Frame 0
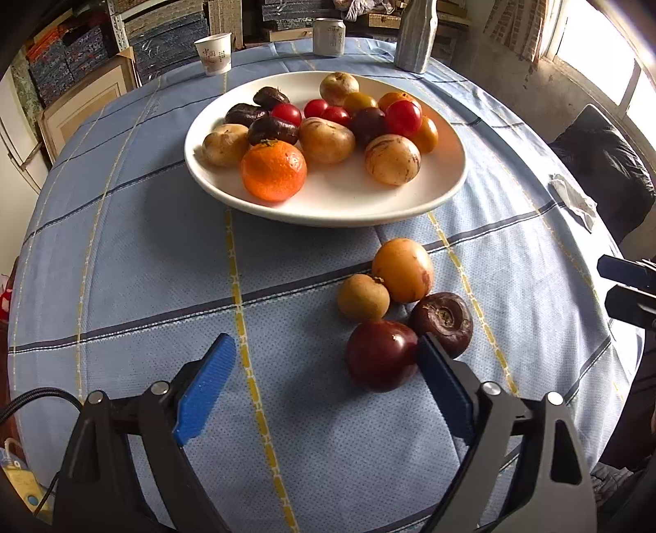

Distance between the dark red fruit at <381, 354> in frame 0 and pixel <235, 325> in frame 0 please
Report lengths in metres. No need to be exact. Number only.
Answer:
0.09
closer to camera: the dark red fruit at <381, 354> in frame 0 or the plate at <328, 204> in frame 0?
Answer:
dark red fruit
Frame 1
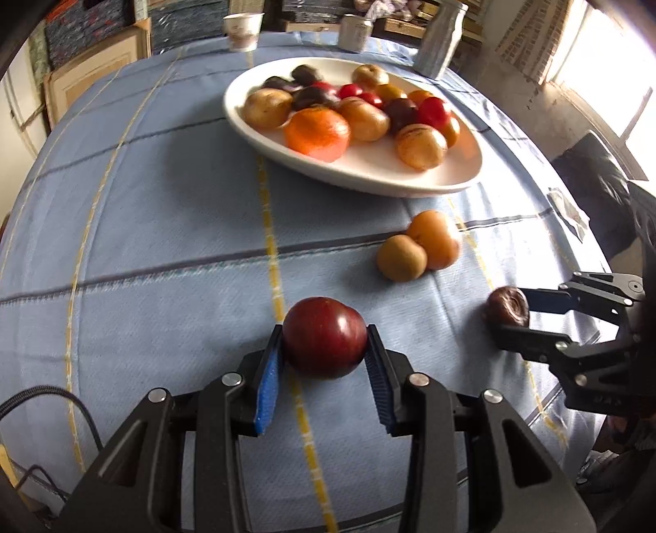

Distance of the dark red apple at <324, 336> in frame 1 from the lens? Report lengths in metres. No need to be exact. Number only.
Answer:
0.10
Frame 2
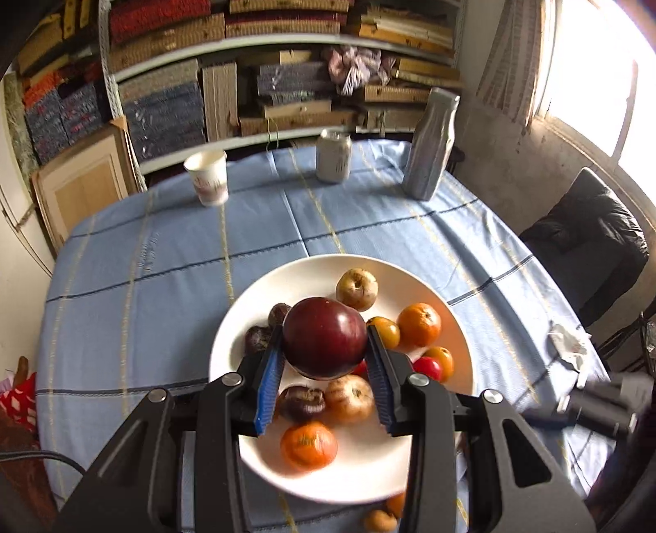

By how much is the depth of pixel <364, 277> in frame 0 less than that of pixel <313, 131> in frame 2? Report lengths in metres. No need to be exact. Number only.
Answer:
1.04
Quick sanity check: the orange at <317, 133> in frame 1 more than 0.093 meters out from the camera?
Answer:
yes
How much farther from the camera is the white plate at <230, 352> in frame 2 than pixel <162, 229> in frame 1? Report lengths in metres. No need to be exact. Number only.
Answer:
0.07
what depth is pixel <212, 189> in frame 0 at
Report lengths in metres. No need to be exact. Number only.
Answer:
0.14
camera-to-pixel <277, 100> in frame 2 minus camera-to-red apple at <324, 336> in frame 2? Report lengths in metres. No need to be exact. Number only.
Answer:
0.89
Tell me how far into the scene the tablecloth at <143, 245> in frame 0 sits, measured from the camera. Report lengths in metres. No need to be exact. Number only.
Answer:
0.17
